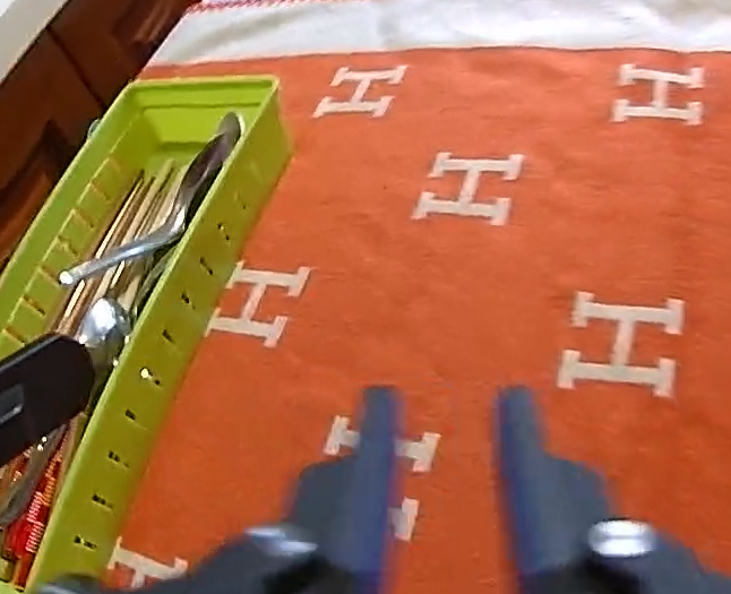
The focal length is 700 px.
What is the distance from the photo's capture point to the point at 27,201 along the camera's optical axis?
52.3 centimetres

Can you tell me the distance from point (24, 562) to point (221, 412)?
0.127 m

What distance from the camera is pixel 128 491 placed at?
295mm

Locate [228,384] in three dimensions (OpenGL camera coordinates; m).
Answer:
(-0.064, -0.041, -0.317)

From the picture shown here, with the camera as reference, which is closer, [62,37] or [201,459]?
[201,459]

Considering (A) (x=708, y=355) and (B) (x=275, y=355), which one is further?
(B) (x=275, y=355)

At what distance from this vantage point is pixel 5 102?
18.81 inches

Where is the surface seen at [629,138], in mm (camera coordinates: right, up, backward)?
(131, 78, -321)

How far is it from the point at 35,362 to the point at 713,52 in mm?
363

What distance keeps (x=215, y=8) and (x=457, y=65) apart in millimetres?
236

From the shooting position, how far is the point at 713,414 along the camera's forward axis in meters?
0.239

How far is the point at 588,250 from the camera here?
0.295 m

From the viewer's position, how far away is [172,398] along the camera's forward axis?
321 mm

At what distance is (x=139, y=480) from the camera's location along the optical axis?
301mm

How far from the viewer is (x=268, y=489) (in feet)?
0.926

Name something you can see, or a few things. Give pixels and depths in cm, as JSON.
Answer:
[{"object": "tray", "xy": [217, 217], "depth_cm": 33.0}]

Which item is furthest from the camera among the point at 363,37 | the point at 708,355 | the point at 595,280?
the point at 363,37

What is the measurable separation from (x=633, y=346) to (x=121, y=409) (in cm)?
21.5
